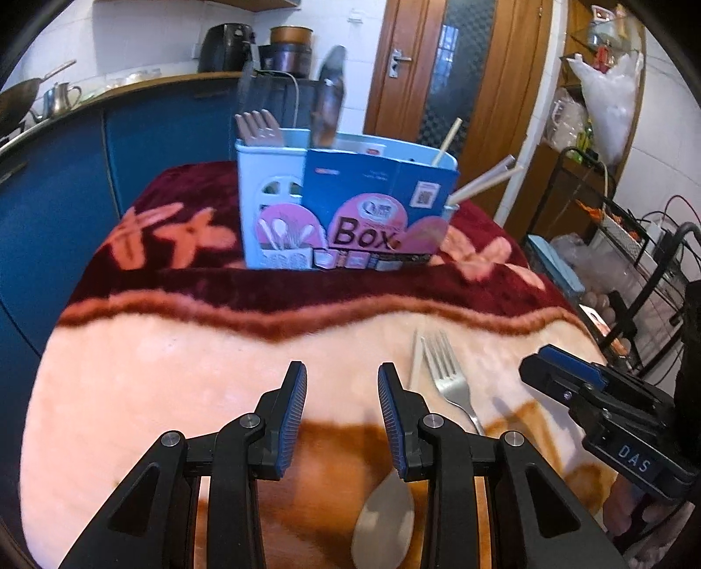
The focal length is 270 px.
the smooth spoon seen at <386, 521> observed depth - 10.0 cm
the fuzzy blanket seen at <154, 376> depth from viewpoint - 14.0 cm
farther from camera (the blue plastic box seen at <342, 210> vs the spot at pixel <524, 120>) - the spot at pixel <524, 120>
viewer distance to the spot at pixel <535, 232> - 67.2 cm
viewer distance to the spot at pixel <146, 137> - 44.2 cm
